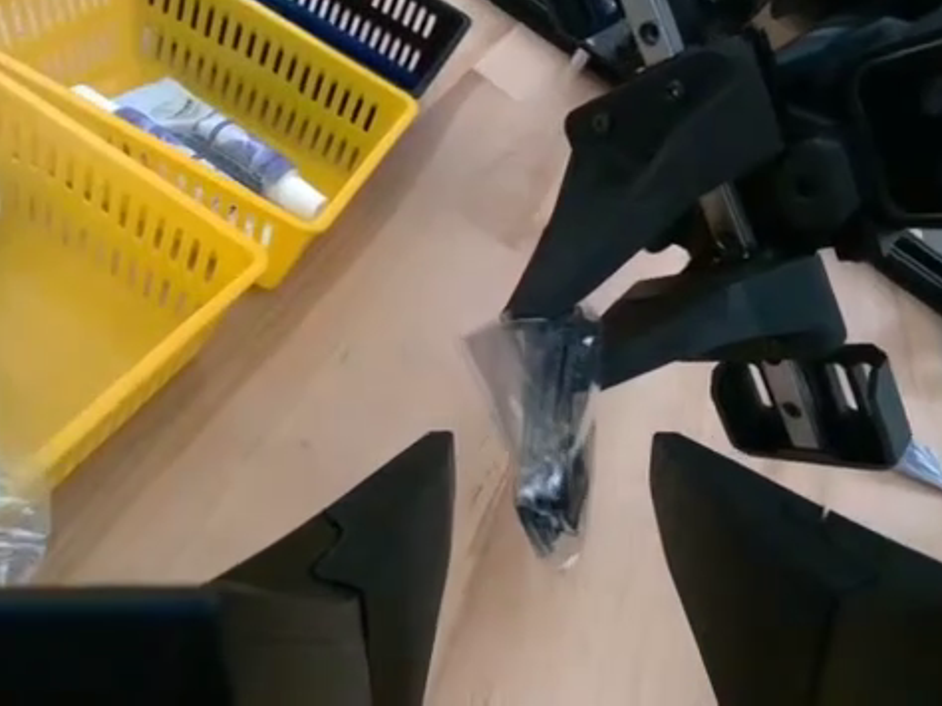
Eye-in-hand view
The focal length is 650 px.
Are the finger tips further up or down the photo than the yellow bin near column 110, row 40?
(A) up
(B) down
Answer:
B
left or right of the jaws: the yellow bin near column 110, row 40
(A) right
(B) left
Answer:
B
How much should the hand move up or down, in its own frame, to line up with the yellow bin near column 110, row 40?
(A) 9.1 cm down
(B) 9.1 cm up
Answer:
B
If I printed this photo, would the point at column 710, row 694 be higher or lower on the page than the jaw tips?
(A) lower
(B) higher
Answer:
A
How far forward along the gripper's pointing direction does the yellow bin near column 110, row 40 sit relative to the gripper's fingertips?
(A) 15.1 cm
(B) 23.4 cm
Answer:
B
